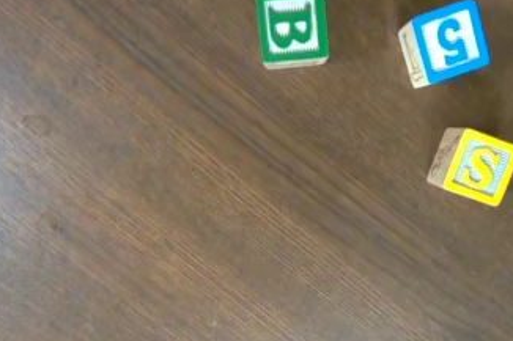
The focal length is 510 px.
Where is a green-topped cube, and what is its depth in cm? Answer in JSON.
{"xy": [291, 8], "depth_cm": 22.2}
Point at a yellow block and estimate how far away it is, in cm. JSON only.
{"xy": [487, 157], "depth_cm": 24.2}
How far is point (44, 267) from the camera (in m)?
0.275
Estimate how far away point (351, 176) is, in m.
0.271
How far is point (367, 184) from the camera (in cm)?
27.3
